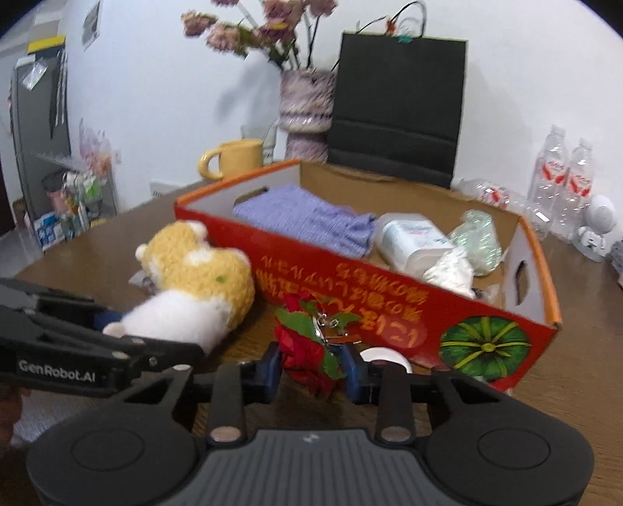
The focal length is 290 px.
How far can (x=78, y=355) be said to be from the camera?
8.3 cm

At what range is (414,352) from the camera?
0.188m

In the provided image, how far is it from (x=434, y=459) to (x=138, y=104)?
1506mm

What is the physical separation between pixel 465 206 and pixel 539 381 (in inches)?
9.02

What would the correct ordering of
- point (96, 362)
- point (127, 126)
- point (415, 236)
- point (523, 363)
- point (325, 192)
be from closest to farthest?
1. point (96, 362)
2. point (523, 363)
3. point (415, 236)
4. point (325, 192)
5. point (127, 126)

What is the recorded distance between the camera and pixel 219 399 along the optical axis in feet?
0.231

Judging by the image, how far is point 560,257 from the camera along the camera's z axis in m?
0.368

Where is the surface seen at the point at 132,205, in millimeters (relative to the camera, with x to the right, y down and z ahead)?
(-1020, -426, 1381)

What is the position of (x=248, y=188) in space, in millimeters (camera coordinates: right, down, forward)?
(-79, -114, 340)

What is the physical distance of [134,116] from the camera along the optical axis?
102.7 cm

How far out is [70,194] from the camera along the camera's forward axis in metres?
1.276

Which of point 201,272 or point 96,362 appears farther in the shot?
point 201,272

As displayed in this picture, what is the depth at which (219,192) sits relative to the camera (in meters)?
0.302

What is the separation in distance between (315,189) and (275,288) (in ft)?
0.801

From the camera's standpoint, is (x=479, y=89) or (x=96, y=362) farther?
(x=479, y=89)

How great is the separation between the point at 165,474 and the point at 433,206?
378 mm

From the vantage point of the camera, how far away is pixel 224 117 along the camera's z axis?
2.606ft

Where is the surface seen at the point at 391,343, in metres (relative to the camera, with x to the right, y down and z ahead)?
(0.056, 0.044, 0.195)

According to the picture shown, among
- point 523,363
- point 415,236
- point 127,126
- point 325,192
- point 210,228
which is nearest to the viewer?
point 523,363

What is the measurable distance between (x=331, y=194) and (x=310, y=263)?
249 mm

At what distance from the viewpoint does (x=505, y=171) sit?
486 mm

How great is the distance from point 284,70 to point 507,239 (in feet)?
1.795
